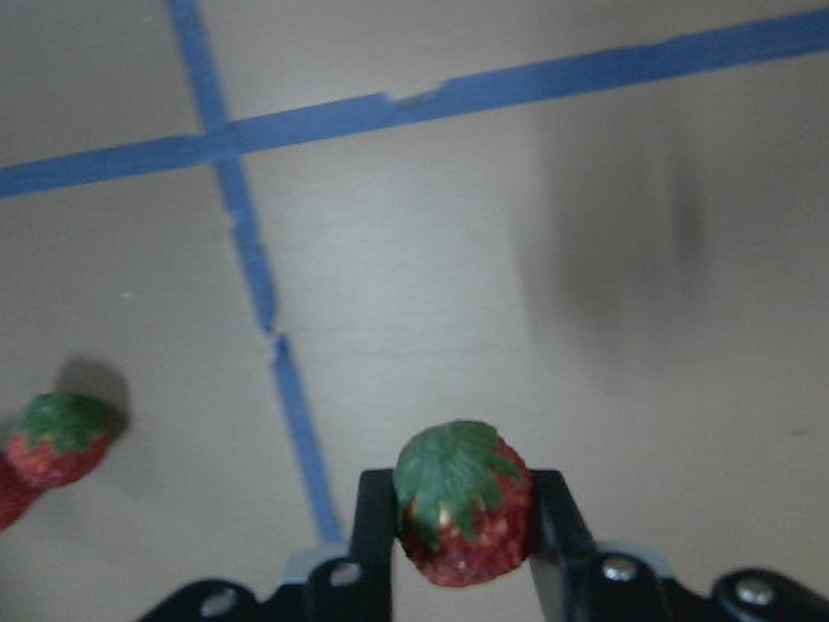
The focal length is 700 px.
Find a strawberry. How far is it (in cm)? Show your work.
Location: (460, 480)
Edges: (457, 420), (471, 583)
Size in the image = sqrt((471 - 457)^2 + (583 - 420)^2) = 164 px
Physical size: about 3.3 cm
Depth = focal length * physical size / size in the image = 700 * 3.3 / 164 = 14.1 cm
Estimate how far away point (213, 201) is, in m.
0.219
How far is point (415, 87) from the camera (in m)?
0.193
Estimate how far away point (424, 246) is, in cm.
20.7
